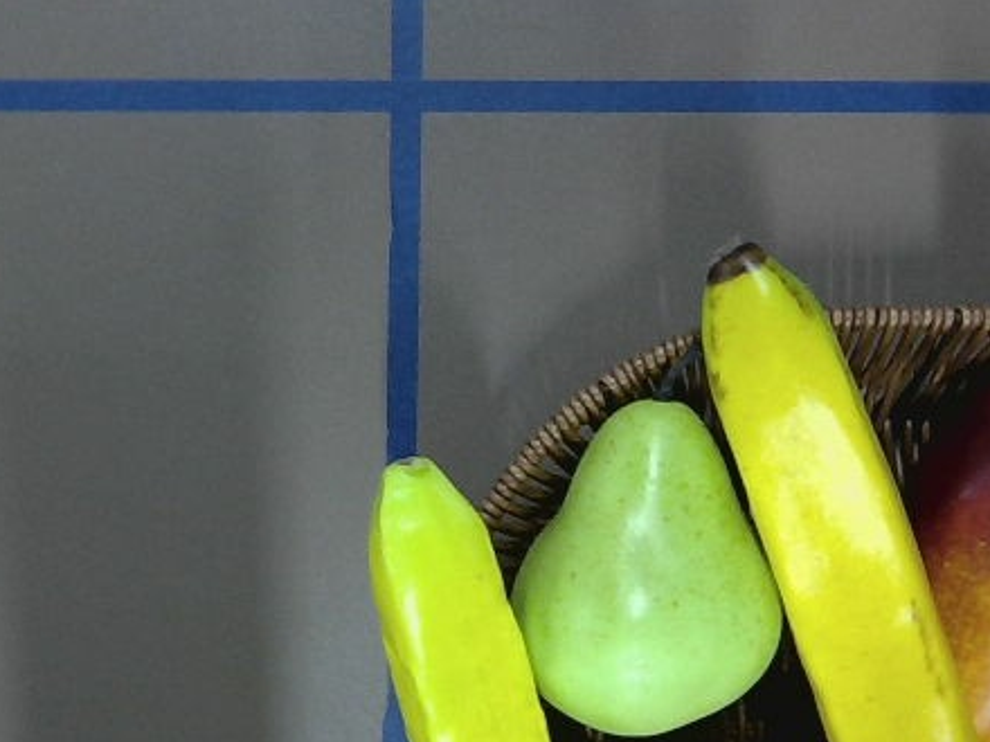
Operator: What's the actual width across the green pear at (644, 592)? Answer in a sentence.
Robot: I'd say 7 cm.
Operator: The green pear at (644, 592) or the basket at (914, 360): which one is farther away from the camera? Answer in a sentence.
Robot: The basket is the more distant one.
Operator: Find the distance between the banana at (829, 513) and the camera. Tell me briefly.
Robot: Maybe 27 cm.
